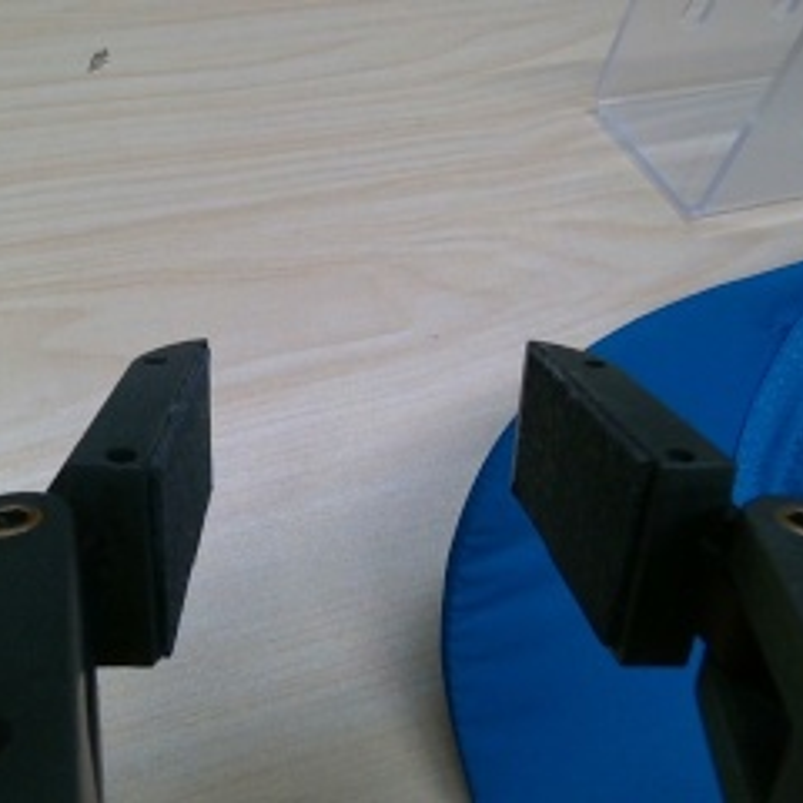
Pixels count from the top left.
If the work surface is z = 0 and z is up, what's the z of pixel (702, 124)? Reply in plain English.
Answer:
It's 0 mm up.
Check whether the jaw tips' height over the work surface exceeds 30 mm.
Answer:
Yes
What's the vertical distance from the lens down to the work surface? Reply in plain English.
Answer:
It's 152 mm up.
